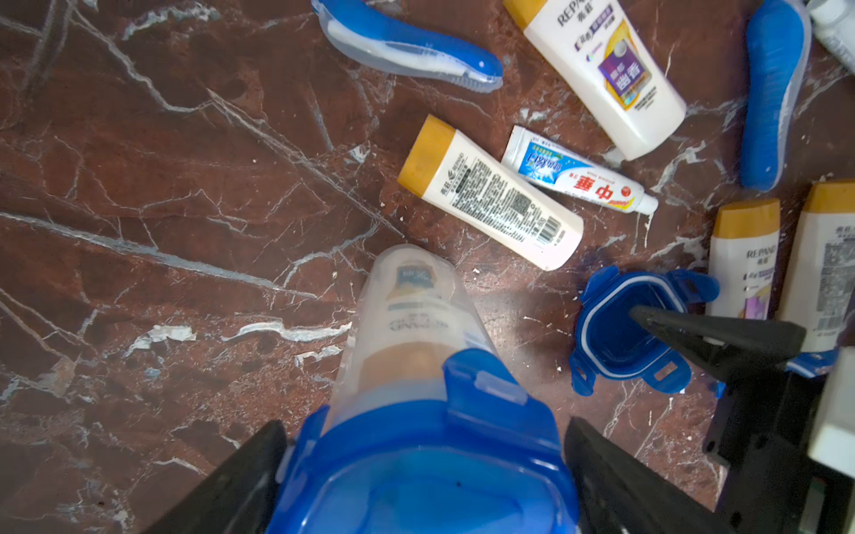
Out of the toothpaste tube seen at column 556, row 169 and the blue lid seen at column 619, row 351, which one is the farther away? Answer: Looking at the toothpaste tube seen at column 556, row 169 and the blue lid seen at column 619, row 351, the one further back is the blue lid.
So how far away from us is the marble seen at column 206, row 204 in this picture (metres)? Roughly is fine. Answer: The distance from the camera to the marble seen at column 206, row 204 is 0.20m.
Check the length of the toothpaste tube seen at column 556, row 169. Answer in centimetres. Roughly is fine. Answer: At its longest, the toothpaste tube seen at column 556, row 169 measures roughly 11cm.
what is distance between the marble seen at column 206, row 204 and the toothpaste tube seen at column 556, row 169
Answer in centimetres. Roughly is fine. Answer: The marble seen at column 206, row 204 and the toothpaste tube seen at column 556, row 169 are 23cm apart.
